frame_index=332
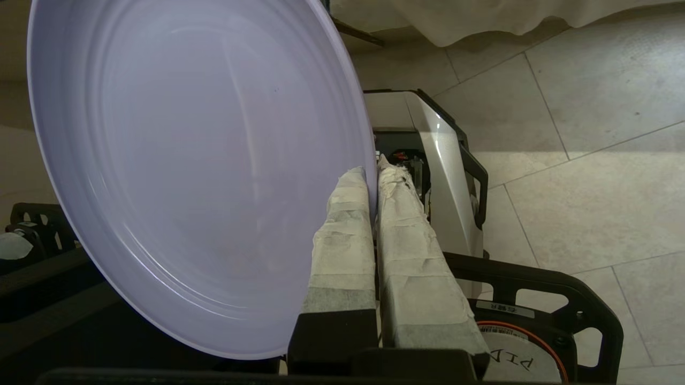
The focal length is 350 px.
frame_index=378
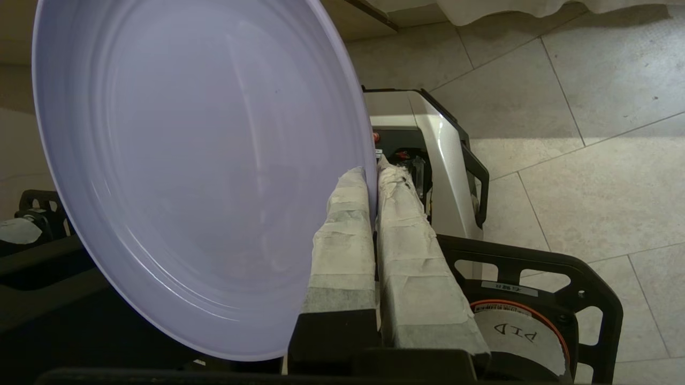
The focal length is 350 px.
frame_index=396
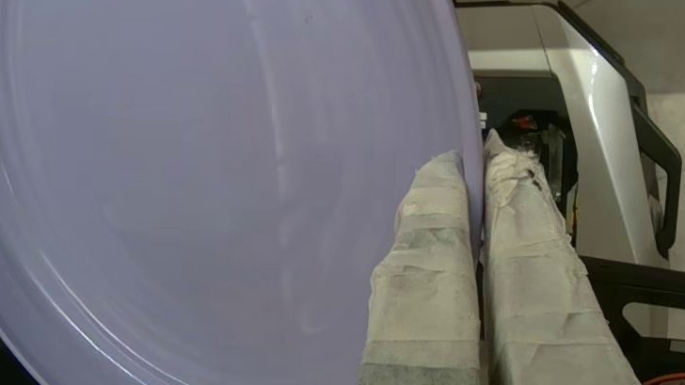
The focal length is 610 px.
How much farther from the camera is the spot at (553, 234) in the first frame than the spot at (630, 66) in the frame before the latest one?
16.1 centimeters

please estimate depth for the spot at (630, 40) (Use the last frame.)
Approx. 94.6 centimeters

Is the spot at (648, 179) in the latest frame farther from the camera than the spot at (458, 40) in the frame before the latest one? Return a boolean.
False

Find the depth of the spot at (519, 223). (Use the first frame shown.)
Approx. 103.7 centimeters

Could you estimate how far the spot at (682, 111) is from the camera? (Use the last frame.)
Approx. 92.7 centimeters

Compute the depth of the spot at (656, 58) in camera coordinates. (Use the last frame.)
Approx. 93.1 centimeters

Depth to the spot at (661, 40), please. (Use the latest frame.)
Approx. 92.1 centimeters

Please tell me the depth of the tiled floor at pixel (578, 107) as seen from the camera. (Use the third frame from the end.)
Approx. 89.8 centimeters

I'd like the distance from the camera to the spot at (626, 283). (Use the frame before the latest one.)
Approx. 97.7 centimeters

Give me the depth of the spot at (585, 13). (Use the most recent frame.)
Approx. 97.5 centimeters

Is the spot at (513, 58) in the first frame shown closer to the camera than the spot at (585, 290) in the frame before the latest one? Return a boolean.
False

